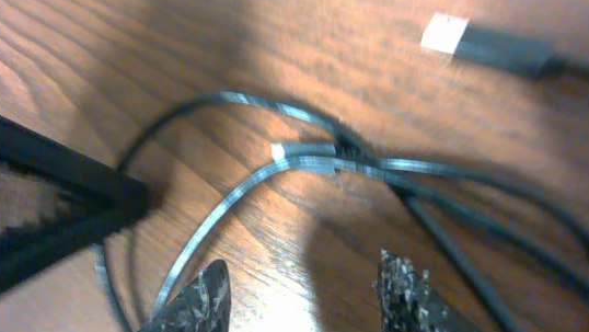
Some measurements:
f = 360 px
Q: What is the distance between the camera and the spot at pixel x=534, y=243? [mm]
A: 105 mm
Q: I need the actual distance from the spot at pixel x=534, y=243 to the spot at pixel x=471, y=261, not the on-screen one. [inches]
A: 0.7 in
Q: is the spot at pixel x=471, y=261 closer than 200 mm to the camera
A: yes
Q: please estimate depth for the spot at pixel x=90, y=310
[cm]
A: 15.0 cm
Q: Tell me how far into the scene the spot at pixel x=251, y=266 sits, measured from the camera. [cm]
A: 13.2 cm
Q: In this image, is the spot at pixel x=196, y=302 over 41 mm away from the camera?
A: yes
